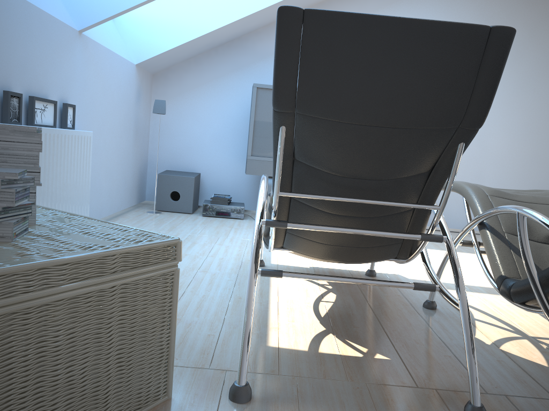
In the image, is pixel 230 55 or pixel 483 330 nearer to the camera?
pixel 483 330

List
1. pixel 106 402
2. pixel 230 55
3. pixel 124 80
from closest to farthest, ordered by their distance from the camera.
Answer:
pixel 106 402 < pixel 124 80 < pixel 230 55

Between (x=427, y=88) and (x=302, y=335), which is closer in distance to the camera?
(x=427, y=88)

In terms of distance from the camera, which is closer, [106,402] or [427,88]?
[106,402]

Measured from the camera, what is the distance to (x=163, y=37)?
4.75 m

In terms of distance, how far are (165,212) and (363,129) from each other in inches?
150

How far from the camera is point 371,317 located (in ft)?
7.88

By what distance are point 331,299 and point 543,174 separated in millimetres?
4205

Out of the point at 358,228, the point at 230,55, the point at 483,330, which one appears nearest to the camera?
the point at 358,228

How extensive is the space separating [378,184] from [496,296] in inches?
65.7

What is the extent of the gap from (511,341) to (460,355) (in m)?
0.39

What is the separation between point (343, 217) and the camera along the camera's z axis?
1.95 meters

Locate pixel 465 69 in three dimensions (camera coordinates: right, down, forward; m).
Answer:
(0.61, -0.43, 1.52)

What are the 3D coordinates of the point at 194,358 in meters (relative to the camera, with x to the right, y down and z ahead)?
(-0.30, 0.57, 1.77)

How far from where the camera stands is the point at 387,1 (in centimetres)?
535

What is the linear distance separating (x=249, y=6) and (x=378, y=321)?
11.7 feet

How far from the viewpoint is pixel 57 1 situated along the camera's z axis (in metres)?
3.23

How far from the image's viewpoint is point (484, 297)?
117 inches

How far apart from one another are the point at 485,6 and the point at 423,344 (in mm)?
4655

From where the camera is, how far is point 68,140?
3122 mm

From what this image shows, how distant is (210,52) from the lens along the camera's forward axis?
543 cm

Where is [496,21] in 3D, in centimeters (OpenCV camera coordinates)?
(251, -208, 537)

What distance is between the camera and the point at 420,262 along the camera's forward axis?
380 centimetres
